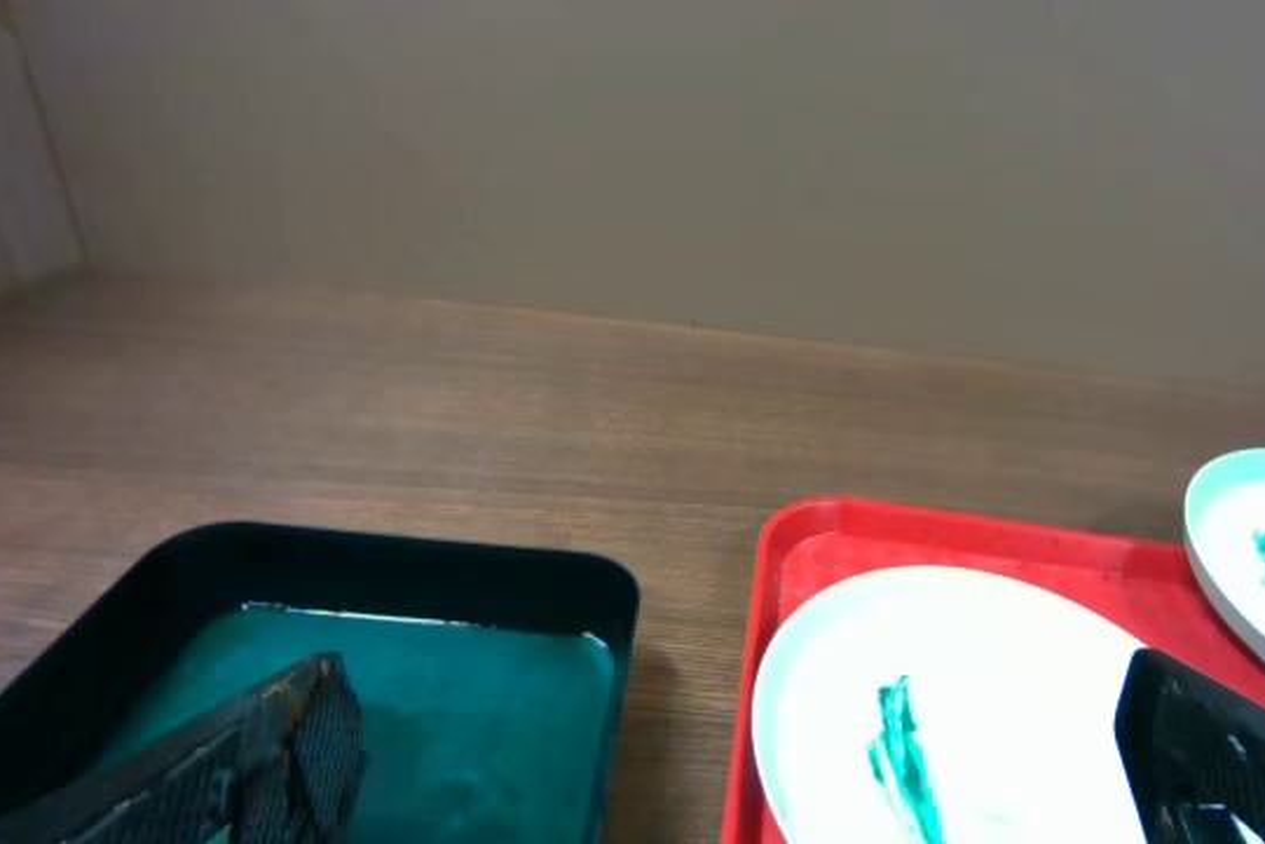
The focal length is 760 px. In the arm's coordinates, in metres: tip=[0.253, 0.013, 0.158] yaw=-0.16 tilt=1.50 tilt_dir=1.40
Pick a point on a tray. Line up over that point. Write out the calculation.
Tray: at (928, 535)
Going straight down, the gripper lands: below the image
Gap right in the image ≈ 0.117 m
Gap up in the image ≈ 0.251 m
Image right, in the arm's axes = (cos(yaw), sin(yaw)) = (cos(-0.16), sin(-0.16)) = (0.987, -0.159)
Image up, in the arm's axes = (-sin(yaw), cos(yaw)) = (0.159, 0.987)
Move = gap right × image right + gap up × image up = 0.117 × (0.987, -0.159) + 0.251 × (0.159, 0.987) = (0.155, 0.229) m
Target = tip + move = (0.253, 0.013) + (0.155, 0.229) = (0.408, 0.242) m
Length of the move = √(0.155² + 0.229²) = 0.277 m
Lined up before the move (within 0.02 m)? 0.277 ≥ 0.02, so no
